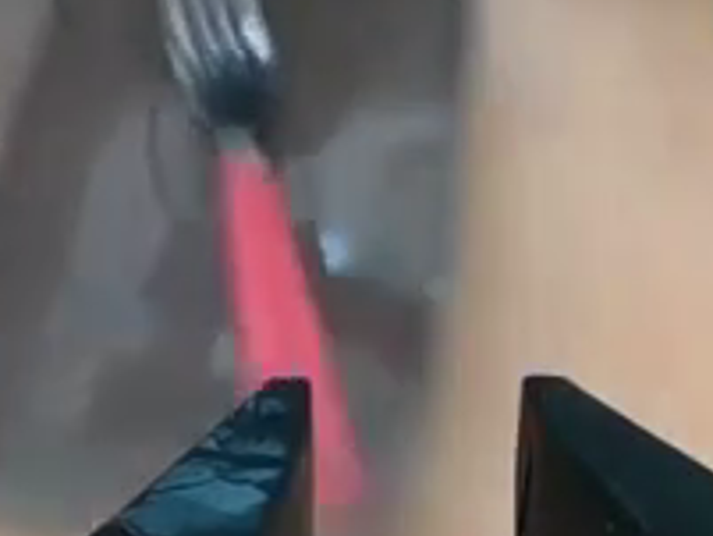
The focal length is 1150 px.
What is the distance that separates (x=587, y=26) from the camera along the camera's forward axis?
31.1 cm

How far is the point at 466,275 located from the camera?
0.910 ft

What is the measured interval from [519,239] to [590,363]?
0.118ft

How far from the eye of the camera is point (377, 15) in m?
0.305

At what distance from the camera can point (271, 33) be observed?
30.3 cm

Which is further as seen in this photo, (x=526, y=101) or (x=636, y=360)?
(x=526, y=101)

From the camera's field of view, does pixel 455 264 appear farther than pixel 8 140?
No

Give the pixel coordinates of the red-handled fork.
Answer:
(264, 204)

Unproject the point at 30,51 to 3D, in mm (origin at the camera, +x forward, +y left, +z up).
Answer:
(316, 91, 60)

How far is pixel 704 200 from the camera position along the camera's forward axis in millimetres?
282

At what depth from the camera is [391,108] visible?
0.294 metres

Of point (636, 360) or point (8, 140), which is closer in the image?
point (636, 360)

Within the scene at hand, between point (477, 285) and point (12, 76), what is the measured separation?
13.9cm

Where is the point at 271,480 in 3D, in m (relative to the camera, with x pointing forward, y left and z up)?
(0.082, 0.006, -0.015)

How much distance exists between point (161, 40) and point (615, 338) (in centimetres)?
14.7

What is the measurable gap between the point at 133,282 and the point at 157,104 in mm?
55

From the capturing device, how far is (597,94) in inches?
11.81

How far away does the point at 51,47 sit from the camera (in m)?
0.319
